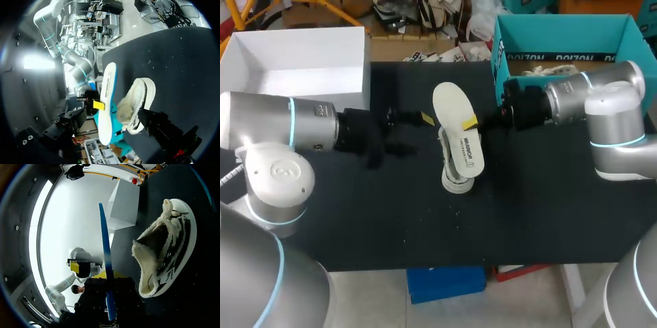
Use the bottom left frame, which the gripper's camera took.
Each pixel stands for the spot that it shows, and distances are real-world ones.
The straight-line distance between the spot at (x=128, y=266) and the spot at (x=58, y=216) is 1.84 m.
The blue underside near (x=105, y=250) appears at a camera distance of 0.10 m.
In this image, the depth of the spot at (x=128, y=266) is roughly 0.34 m.
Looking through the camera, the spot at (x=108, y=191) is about 1.41 m away.
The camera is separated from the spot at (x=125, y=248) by 0.42 m.
